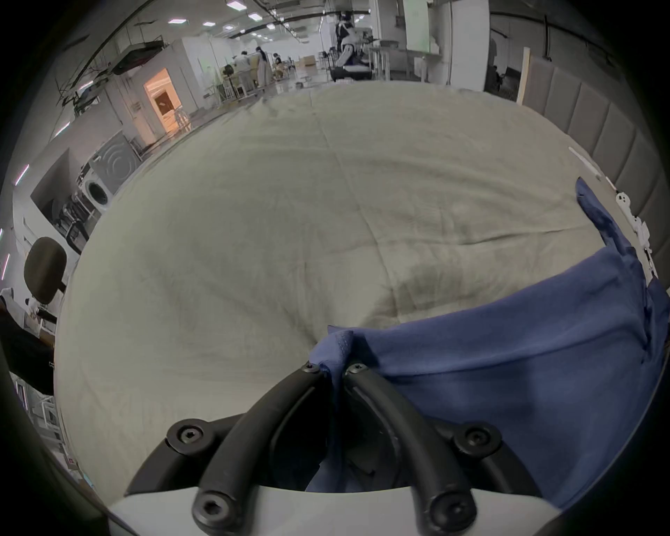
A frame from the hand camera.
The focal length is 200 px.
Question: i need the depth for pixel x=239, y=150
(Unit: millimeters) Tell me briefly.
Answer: The depth at pixel x=239, y=150 is 244 millimetres.

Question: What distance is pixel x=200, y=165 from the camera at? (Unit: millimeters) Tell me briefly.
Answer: In camera coordinates, pixel x=200, y=165 has a depth of 253 millimetres.

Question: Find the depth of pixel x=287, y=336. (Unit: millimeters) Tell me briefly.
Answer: Along the camera's viewing axis, pixel x=287, y=336 is 103 millimetres out.

